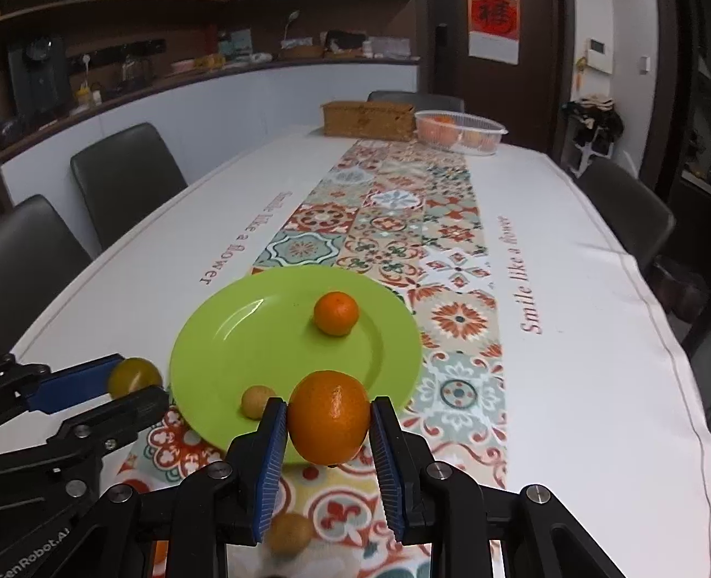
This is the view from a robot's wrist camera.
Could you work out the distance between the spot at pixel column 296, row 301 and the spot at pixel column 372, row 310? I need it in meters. 0.079m.
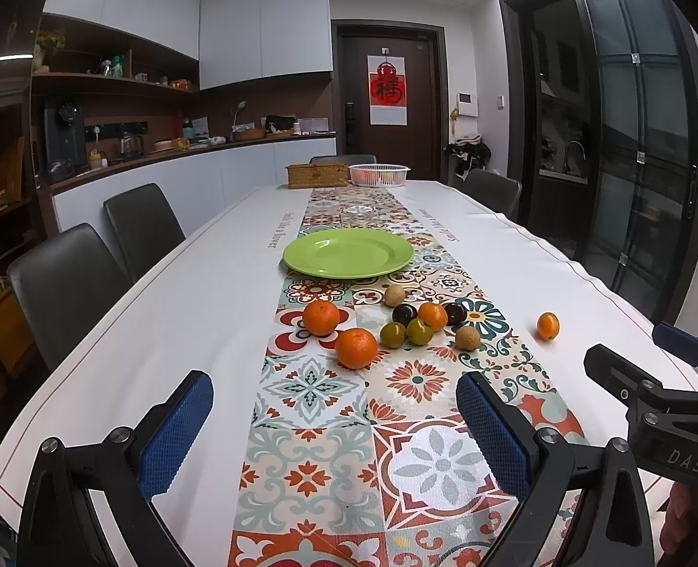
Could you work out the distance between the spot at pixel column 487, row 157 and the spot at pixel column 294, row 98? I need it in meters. 1.625m.
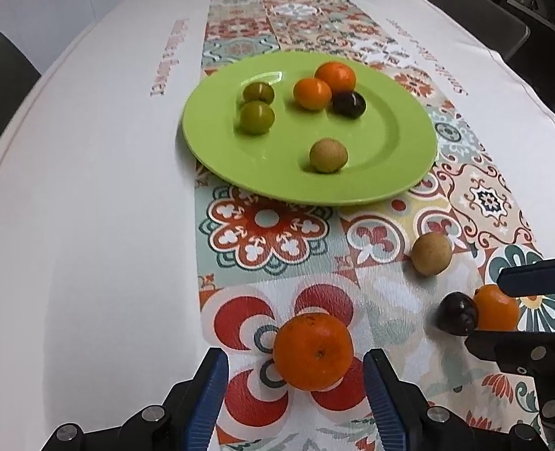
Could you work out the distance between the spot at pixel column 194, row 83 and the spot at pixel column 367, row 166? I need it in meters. 0.212m.
